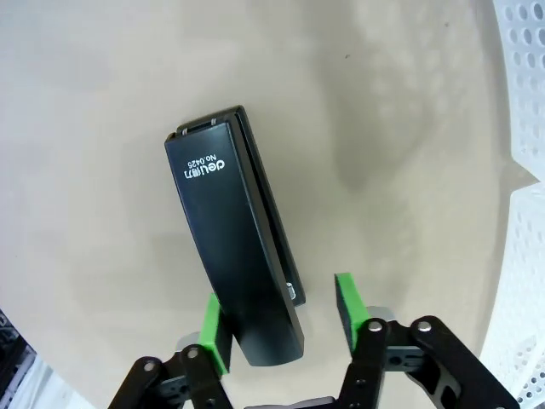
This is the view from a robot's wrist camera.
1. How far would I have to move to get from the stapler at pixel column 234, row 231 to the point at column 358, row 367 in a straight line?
Roughly 65 millimetres in a straight line.
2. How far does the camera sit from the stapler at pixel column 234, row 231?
Approximately 115 millimetres.
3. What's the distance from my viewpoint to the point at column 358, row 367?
It's 82 millimetres away.
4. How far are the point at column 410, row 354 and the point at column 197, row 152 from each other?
Best guess: 104 millimetres.
